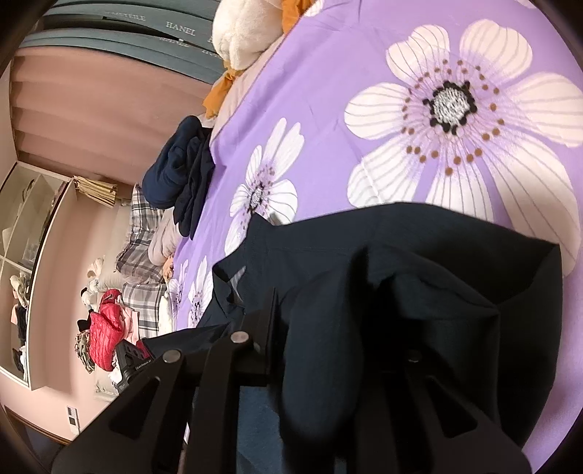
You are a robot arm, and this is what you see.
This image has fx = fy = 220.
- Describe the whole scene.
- A black gripper reaches over a bed where a dark piece of clothing lies on a purple cover printed with large white flowers. Another dark folded cloth and some checked fabric lie farther away. Beyond the bed, the room has pale shelving and a clutter of items, including a red bundle.
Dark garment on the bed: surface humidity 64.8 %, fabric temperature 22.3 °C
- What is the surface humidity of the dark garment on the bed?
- 64.8 %
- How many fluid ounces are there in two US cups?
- Two US cups hold 16 US fluid ounces.
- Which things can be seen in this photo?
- There are dark garments, a flowered bedspread, a black gripper, some checked cloth, a soft plush-looking item, a red bundle and shelving.
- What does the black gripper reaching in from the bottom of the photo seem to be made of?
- It seems to be made of black plastic held together with metal screws.
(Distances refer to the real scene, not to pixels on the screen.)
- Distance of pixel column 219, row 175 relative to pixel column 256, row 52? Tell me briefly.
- It's about 34.5 cm.
